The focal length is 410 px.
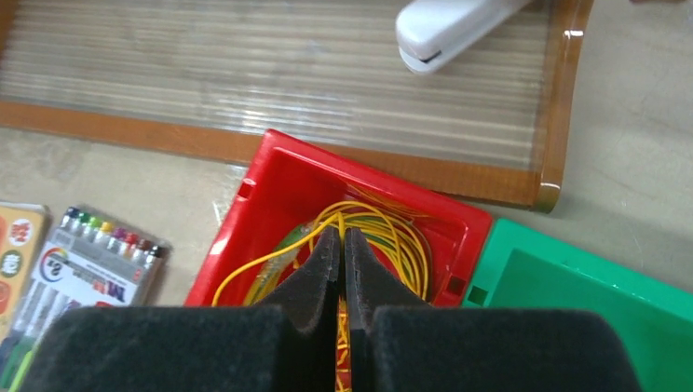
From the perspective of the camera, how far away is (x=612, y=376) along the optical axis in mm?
31

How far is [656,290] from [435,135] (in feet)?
0.49

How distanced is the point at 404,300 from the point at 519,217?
0.19 m

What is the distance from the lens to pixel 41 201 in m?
0.33

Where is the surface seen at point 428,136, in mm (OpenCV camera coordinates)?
(54, -39, 267)

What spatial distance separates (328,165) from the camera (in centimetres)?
19.8

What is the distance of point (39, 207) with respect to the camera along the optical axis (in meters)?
0.33

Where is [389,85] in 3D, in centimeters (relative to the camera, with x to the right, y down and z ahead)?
(3.0, -7.7, 28.0)

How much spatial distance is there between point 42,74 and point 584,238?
0.45 m

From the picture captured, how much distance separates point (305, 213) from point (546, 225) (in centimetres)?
14.6

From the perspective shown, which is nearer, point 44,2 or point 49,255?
point 49,255

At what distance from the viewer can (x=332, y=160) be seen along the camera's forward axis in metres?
0.20

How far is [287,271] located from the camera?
0.831ft

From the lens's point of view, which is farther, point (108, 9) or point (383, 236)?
point (108, 9)

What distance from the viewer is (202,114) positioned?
1.023ft

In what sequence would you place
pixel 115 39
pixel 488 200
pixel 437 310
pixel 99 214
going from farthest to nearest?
pixel 115 39 → pixel 99 214 → pixel 488 200 → pixel 437 310

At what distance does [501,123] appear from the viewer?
10.15 inches
